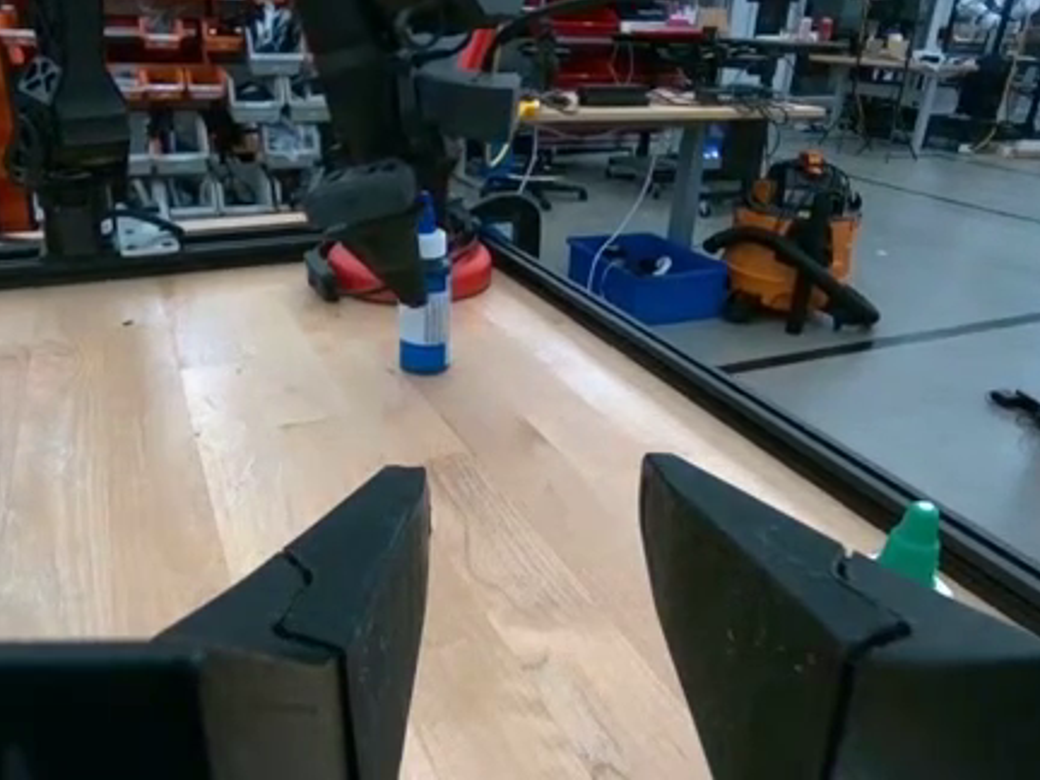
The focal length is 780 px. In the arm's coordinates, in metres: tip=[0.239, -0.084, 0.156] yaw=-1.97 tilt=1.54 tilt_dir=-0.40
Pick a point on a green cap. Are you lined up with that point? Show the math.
Green cap: at (903, 550)
Going straight down, the gripper lands: below the picture
Error right in the picture ≈ 0.101 m
Error up in the picture ≈ 0.066 m
Picture right, in the arm's axes = (cos(yaw), sin(yaw)) = (cos(-1.97), sin(-1.97)) = (-0.389, -0.921)
Picture up, in the arm's axes = (-sin(yaw), cos(yaw)) = (0.921, -0.389)
Move = error right × picture right + error up × picture up = 0.101 × (-0.389, -0.921) + 0.066 × (0.921, -0.389) = (0.021, -0.119) m
Target = tip + move = (0.239, -0.084) + (0.021, -0.119) = (0.260, -0.203) m
Length of the move = √(0.021² + (-0.119)²) = 0.121 m
Lined up (within 0.02 m)? 0.121 ≥ 0.02, so no
